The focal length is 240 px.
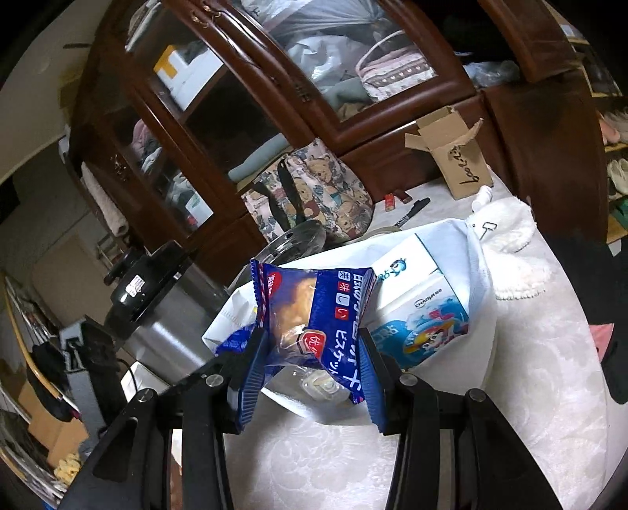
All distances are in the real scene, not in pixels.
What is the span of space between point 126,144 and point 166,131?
433mm

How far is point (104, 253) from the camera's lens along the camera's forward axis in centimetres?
191.1

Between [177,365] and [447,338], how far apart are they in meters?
0.388

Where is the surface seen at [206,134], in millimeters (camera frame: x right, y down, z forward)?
(-320, -424, 602)

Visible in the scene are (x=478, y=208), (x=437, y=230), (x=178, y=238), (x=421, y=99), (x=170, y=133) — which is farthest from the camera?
(x=178, y=238)

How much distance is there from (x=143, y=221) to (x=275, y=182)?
891 millimetres

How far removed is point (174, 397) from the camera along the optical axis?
7.1cm

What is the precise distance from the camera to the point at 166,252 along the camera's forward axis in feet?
1.159

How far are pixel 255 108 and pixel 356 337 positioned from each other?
2.105 feet

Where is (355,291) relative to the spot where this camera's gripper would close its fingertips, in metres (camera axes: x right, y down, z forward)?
(0.024, -0.026, 0.002)

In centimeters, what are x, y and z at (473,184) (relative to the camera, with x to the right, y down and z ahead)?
(27.8, -15.3, 32.5)

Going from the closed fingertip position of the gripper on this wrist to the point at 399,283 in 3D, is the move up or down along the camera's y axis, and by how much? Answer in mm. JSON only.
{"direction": "up", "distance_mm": 30}

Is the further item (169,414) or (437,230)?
(437,230)

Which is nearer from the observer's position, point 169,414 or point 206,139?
point 169,414

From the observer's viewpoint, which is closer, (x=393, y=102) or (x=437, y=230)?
(x=437, y=230)

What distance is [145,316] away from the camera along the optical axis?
0.296m

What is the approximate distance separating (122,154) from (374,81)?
1.044 m

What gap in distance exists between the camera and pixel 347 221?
0.474m

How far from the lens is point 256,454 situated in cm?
22.2

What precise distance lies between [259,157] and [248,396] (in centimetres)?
69.8

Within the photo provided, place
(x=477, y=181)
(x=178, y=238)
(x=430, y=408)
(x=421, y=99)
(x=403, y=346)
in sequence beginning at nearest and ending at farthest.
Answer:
(x=430, y=408)
(x=403, y=346)
(x=477, y=181)
(x=421, y=99)
(x=178, y=238)

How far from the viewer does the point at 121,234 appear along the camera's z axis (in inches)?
40.70

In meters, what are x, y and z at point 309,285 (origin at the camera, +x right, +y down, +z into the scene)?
(-0.001, 0.007, 0.131)

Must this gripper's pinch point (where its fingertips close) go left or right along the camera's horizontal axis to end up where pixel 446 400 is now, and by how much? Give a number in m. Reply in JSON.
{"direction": "right", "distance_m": 0.048}

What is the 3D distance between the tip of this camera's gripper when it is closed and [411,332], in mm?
73

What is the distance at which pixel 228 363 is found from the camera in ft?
0.287

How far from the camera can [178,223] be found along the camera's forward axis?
36.61 inches
